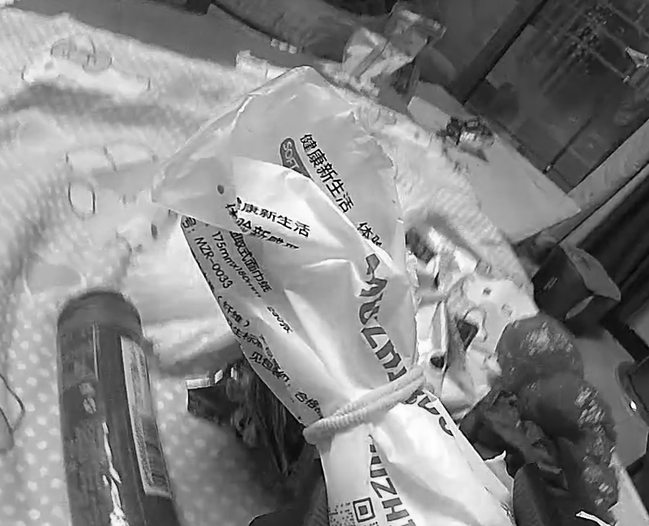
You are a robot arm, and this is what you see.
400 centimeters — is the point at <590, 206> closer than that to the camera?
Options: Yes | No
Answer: Yes
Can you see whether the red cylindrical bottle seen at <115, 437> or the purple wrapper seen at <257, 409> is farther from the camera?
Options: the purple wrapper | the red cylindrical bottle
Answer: the purple wrapper
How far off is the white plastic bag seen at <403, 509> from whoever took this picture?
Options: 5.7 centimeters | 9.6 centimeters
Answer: 9.6 centimeters
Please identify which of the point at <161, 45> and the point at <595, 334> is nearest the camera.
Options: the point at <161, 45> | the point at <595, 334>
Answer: the point at <161, 45>
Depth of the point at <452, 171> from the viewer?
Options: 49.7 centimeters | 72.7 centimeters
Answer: 49.7 centimeters
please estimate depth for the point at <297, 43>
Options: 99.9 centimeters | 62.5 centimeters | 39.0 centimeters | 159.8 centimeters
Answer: 159.8 centimeters
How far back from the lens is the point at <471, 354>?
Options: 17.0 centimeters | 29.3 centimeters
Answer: 29.3 centimeters
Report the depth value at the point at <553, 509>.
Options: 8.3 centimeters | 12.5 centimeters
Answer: 8.3 centimeters
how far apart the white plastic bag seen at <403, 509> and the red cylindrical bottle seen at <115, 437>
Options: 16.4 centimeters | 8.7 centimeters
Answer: 8.7 centimeters
